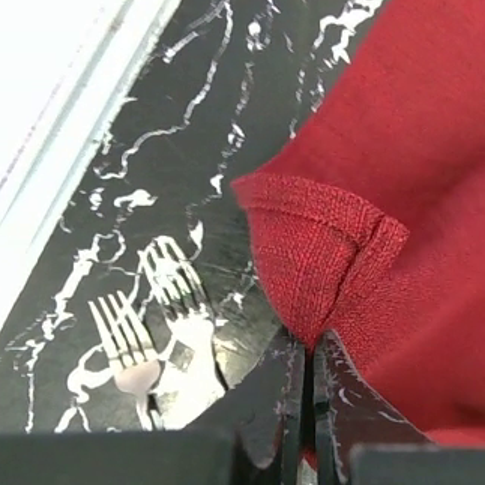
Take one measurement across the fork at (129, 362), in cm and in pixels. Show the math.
Actual size ≈ 2.8 cm
Edges: (110, 369), (157, 353)
Size in the image = √((157 − 110)² + (369 − 353)²) = 50 px
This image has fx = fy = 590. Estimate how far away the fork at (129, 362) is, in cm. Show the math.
Distance = focal length × actual size ÷ size in the image = 590 × 2.8 ÷ 50 = 33.0 cm
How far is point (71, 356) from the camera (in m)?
0.34
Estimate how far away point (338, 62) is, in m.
0.37
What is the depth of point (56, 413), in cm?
33.1
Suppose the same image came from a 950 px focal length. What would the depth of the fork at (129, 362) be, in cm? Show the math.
Distance = focal length × actual size ÷ size in the image = 950 × 2.8 ÷ 50 = 53.2 cm
